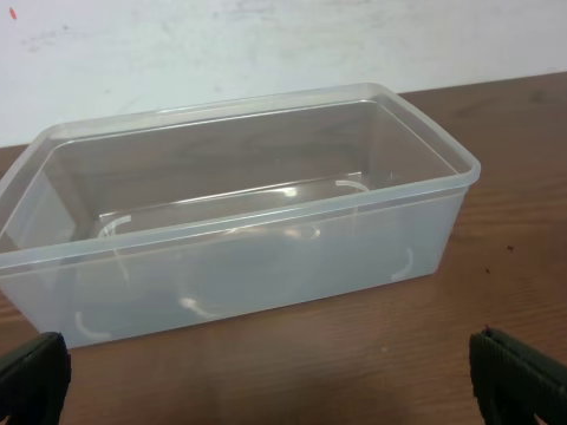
Depth reading at the point at (267, 171)?
A) 0.411 m
B) 0.651 m
C) 1.032 m
D) 1.637 m
A

What's the depth of the point at (324, 67) in this frame?
A) 0.262 m
B) 0.572 m
B

From where this photo was taken, how far away is the point at (53, 216)?
A) 0.312 m
B) 0.170 m
A

